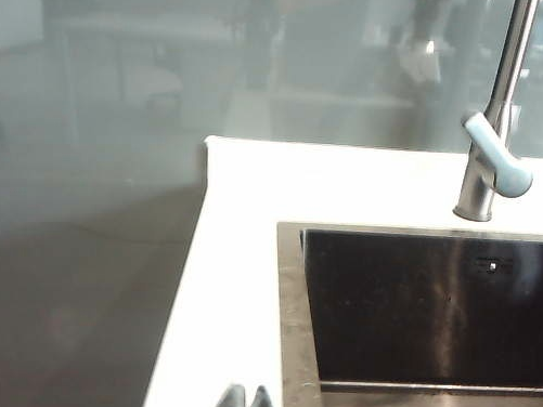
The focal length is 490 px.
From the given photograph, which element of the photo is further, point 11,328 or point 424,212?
point 11,328

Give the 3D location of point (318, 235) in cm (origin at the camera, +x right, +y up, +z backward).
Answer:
(4.9, -3.4, -51.3)

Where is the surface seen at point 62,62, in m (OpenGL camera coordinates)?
(-0.239, 0.162, -0.581)

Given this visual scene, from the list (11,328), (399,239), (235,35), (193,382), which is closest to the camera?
(193,382)

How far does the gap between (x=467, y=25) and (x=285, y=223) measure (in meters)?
0.329

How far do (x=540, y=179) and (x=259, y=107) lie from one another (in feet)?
1.272

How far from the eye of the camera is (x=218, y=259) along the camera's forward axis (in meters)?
0.449

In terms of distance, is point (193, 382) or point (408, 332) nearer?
point (193, 382)

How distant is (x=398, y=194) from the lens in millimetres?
642

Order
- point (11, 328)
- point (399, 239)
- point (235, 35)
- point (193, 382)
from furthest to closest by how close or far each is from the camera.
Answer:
point (11, 328)
point (235, 35)
point (399, 239)
point (193, 382)

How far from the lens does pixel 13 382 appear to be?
2.487 feet

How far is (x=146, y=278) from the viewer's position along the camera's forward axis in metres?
0.699

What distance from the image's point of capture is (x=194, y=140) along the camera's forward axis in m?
0.624

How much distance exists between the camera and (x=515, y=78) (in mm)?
524

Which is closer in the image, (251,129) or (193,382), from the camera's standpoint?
(193,382)

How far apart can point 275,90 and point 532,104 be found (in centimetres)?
33.4

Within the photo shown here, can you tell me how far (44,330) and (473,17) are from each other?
2.326 feet

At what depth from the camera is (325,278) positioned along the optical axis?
0.527m

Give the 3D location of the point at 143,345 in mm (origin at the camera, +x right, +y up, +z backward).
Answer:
(-190, -212, -745)

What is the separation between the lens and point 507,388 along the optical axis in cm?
57.1

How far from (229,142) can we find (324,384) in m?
0.312

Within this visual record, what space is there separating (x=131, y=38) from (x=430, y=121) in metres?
0.379

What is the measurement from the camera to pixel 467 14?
1.899ft
